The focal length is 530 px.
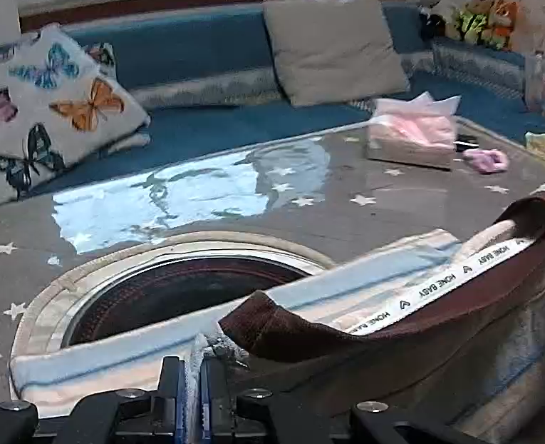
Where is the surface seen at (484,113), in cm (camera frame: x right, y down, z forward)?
(83.1, -41.8, 191.7)

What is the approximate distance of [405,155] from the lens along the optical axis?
27.99 inches

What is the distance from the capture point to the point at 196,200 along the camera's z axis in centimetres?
61.2

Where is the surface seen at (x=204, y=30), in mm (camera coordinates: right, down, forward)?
(-245, -740, 1951)

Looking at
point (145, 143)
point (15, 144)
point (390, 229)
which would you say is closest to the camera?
point (390, 229)

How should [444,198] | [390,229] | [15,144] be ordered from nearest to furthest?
[390,229] < [444,198] < [15,144]

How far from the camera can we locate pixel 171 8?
7.214ft

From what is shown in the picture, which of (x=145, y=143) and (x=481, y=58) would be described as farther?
(x=481, y=58)

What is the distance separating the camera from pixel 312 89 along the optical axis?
2099 mm

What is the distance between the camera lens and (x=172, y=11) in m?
2.11

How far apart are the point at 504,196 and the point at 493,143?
0.636ft

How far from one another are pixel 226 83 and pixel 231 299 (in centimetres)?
172.7

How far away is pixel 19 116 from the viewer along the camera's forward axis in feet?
4.63

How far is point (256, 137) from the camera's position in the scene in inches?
68.84

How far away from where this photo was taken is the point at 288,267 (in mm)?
497

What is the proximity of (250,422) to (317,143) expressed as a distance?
695 mm

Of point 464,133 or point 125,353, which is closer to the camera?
point 125,353

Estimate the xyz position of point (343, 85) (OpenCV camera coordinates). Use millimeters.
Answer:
(298, -556, 2122)

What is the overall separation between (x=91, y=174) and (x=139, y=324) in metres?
1.15

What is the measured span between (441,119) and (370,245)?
0.27m

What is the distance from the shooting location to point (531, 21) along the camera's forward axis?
6.768 ft

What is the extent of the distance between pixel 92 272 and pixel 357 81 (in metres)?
1.85

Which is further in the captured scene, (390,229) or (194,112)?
(194,112)
